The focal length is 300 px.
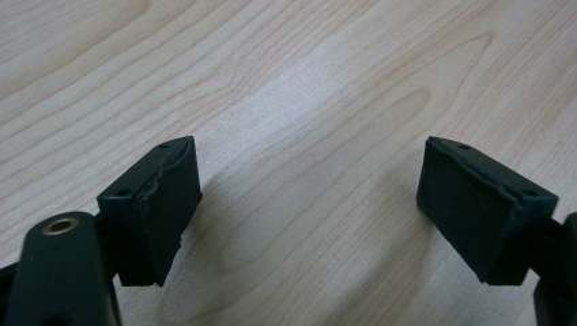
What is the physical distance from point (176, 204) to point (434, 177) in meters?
0.07

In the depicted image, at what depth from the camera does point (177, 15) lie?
0.14 metres

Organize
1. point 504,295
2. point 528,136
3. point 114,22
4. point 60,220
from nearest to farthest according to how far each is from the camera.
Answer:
point 60,220 → point 504,295 → point 528,136 → point 114,22

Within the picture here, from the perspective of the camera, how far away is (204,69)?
0.414 ft

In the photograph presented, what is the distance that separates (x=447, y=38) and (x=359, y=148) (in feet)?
0.24

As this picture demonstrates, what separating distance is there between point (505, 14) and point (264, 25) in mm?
116

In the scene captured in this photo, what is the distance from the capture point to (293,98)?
121 mm

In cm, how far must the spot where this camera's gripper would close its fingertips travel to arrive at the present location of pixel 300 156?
0.7

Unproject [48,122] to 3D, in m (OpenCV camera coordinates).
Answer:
(-0.095, -0.016, 0.115)

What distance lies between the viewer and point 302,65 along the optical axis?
0.13m

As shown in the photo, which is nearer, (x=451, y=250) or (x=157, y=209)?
(x=157, y=209)

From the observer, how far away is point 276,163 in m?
0.11

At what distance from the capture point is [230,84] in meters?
0.12

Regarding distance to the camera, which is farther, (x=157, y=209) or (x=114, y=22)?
(x=114, y=22)

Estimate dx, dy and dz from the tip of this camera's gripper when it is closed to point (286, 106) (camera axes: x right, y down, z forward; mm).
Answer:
(-11, -25, 7)

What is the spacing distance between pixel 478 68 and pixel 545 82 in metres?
0.03

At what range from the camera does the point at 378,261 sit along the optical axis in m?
0.10

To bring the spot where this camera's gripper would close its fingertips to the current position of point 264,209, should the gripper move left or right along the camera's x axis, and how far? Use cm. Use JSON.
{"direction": "left", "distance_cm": 1.8}

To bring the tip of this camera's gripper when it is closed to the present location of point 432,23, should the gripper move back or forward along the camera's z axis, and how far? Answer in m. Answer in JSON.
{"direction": "forward", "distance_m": 0.026}

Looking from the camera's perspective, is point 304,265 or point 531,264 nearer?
point 531,264

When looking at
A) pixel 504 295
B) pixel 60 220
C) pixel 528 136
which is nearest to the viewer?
pixel 60 220

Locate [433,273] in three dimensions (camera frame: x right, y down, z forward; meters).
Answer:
(0.047, 0.036, 0.095)

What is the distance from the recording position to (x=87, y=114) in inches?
4.60

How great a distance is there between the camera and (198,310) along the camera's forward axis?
91mm

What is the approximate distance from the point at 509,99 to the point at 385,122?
54 mm

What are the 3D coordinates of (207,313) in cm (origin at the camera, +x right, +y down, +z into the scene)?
(-2.5, 4.6, 9.0)

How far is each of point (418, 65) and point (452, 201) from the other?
0.244 feet
